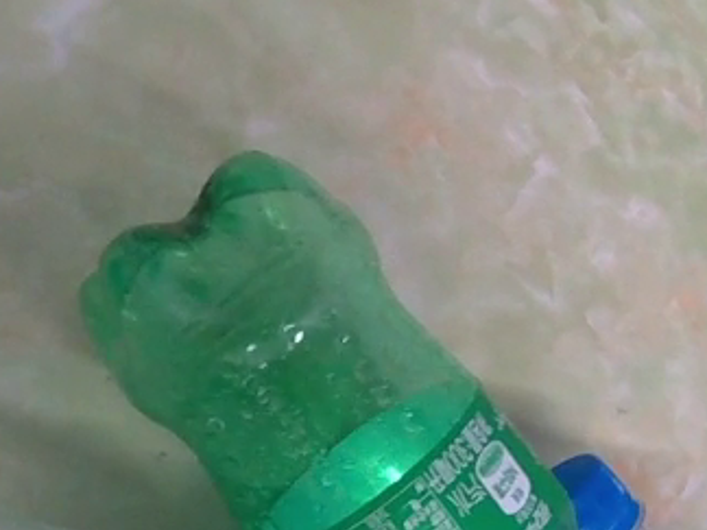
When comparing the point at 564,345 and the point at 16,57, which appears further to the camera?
the point at 564,345

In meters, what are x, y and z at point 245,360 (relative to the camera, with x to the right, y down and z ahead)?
(-0.021, 0.019, 0.165)

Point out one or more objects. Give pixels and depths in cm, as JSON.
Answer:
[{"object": "green bottle", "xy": [343, 461], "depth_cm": 16.2}]

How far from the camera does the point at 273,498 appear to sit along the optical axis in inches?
6.55

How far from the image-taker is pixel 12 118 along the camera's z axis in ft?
0.684

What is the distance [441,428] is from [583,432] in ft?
0.355

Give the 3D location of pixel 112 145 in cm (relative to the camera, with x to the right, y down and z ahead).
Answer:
(-6.0, -3.0, 21.7)

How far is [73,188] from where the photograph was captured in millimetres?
210

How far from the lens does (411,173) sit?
256mm

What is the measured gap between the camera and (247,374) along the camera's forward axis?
0.543 feet

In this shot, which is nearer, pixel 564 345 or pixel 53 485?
pixel 53 485

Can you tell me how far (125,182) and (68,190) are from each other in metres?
0.014

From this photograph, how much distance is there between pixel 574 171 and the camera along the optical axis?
0.286 metres

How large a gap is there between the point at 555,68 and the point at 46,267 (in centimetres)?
18.3

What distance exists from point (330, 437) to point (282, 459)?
0.035 ft

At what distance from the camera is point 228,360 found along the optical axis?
0.544 feet

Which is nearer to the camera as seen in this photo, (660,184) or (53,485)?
(53,485)

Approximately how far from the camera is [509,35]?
0.291 meters
